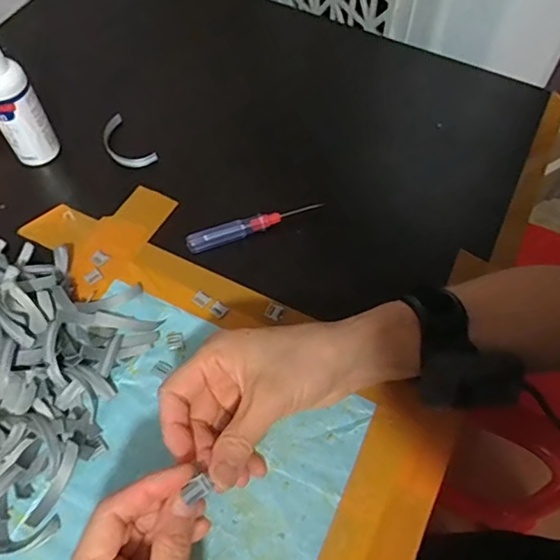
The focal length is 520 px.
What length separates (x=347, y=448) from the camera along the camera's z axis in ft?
1.191

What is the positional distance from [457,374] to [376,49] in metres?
0.420

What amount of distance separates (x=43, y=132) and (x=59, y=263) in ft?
0.433

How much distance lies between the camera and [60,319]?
390mm

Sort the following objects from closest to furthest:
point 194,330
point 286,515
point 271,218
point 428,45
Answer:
point 286,515 → point 194,330 → point 271,218 → point 428,45

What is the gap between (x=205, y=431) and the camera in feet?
1.049

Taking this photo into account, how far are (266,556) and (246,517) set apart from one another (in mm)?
26

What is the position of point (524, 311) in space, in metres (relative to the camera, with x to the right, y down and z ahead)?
(0.169, 0.022, 0.358)

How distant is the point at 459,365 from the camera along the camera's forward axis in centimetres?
32.7

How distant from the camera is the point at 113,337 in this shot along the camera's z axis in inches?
15.71

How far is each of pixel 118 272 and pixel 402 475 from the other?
10.61 inches

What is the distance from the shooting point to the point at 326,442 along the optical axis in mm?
366

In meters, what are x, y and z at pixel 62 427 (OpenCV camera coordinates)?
(-0.149, 0.102, 0.360)

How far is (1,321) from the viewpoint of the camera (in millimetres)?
384

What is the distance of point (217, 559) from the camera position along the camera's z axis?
328mm

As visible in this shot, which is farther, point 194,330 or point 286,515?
point 194,330

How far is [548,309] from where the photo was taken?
367mm

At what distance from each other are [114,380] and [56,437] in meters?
0.053

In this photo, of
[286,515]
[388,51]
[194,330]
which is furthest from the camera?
[388,51]

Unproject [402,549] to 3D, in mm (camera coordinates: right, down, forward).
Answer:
(78, 171, 330)

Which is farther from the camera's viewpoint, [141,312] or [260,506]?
[141,312]

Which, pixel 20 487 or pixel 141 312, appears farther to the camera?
pixel 141 312
